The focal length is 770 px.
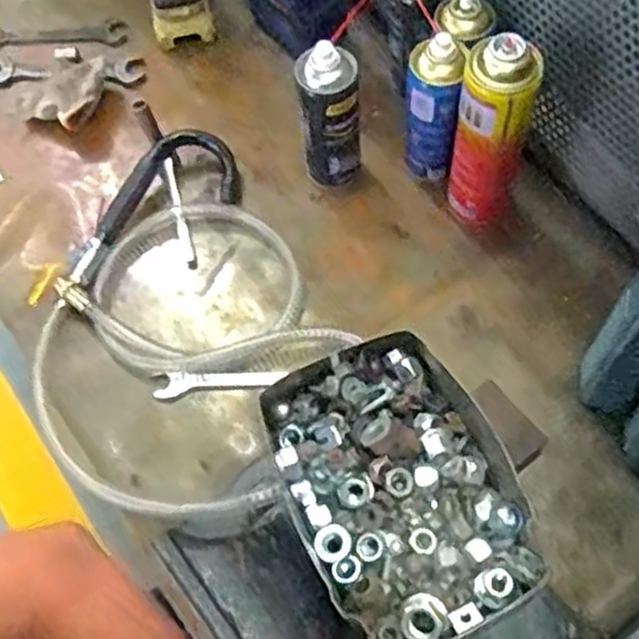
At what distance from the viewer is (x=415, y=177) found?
89.7cm

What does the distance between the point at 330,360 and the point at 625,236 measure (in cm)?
38.9

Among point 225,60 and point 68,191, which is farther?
point 225,60

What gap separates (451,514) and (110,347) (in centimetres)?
45.7

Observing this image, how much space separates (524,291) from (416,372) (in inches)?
12.45

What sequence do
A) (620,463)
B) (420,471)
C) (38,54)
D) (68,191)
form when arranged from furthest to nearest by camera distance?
1. (38,54)
2. (68,191)
3. (620,463)
4. (420,471)

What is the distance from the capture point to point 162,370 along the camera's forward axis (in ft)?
2.637

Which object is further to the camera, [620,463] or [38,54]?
[38,54]

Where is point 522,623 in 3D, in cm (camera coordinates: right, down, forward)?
(18.4, 27.5, 68.6)

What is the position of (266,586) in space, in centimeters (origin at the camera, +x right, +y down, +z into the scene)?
(-3.5, 17.5, 50.3)

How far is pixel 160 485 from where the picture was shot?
2.482 ft

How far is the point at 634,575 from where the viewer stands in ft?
2.331

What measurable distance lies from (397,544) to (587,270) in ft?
1.351

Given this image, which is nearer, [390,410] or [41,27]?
[390,410]

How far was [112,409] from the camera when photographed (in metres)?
0.794

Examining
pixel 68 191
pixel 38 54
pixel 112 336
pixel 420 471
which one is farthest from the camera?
pixel 38 54

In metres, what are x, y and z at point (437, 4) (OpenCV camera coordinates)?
(0.128, -0.341, 0.834)

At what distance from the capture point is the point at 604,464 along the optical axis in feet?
2.441

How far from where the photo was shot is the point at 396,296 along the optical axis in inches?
32.92

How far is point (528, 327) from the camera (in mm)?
790

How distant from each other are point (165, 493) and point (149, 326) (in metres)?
0.189

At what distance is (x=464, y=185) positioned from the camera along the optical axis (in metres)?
0.841

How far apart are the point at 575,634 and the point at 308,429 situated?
35.1cm
